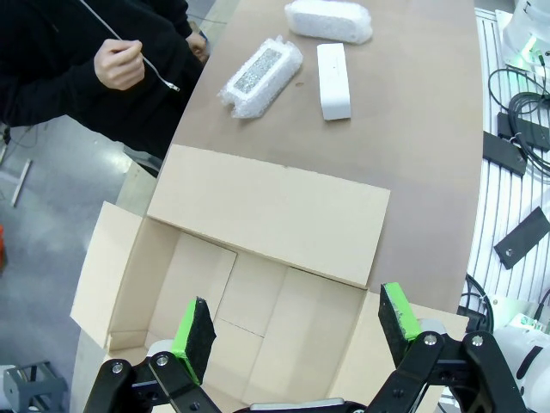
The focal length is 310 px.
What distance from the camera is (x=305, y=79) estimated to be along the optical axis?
1.880 feet

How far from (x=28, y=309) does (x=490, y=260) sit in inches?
113.52

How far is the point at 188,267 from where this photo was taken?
53.4cm

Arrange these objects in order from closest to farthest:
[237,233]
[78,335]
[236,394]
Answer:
[237,233] < [236,394] < [78,335]

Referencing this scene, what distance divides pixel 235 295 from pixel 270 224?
0.545 ft

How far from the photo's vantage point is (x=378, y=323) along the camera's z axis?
33.7cm

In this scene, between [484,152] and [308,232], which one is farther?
[484,152]

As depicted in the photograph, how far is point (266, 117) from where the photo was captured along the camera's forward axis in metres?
0.575

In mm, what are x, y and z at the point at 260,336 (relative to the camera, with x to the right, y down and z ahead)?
(-22, 203, 469)

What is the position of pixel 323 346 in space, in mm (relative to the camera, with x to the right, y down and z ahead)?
(74, 207, 438)

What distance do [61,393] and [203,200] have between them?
88.63 inches

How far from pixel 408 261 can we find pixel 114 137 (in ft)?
2.391

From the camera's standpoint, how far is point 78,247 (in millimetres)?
1845

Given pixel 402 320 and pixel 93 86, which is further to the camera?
pixel 93 86

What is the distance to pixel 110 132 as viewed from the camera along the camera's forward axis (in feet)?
2.279

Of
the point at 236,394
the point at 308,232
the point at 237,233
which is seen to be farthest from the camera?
the point at 236,394

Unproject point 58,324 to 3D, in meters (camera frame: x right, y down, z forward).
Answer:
(-1.560, 0.830, 1.745)

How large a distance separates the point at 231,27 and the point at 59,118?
257.7cm

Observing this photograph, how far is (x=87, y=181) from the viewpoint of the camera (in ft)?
6.488

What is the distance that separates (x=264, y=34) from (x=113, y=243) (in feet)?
1.787

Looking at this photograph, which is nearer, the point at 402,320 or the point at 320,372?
the point at 402,320

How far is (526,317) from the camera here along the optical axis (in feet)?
1.462

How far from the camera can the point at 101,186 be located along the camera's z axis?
6.270 ft
